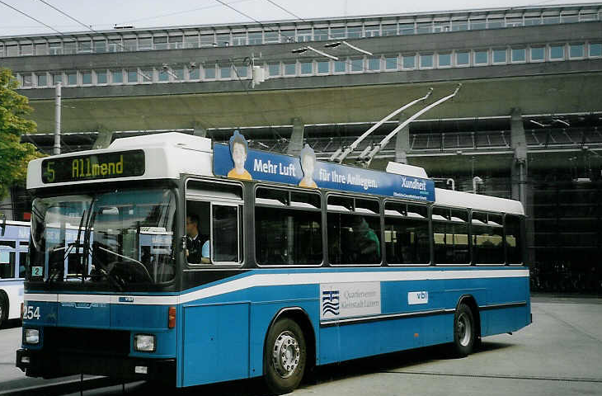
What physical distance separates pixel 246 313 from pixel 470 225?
6302 millimetres

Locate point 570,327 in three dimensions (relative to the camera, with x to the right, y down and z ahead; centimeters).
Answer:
(641, 310, 2005)

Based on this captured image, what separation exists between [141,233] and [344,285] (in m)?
3.46

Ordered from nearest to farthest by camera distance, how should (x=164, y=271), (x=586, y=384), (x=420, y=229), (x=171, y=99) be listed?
(x=164, y=271)
(x=586, y=384)
(x=420, y=229)
(x=171, y=99)

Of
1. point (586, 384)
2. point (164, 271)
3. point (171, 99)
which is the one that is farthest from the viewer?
point (171, 99)

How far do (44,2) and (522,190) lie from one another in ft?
102

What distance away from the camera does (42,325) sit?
863 centimetres

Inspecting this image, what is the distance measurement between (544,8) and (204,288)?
28.4 meters

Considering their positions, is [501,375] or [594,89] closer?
[501,375]

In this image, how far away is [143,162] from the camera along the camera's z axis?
8266 mm

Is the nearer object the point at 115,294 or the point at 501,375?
the point at 115,294

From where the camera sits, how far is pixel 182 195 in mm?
8237

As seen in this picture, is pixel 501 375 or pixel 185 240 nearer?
pixel 185 240

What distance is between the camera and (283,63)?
127ft

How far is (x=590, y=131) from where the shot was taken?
133ft

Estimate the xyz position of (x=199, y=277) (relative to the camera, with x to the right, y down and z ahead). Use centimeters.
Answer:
(-101, 80, 835)

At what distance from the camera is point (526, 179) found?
41.7 m

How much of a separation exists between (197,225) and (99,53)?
31278 mm

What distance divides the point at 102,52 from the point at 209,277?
31609 mm

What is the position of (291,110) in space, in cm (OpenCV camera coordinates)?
(-46, -420, 4026)

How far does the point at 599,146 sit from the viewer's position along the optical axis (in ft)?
129

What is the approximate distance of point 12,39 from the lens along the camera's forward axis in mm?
36957

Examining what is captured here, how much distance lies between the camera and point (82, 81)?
3949cm
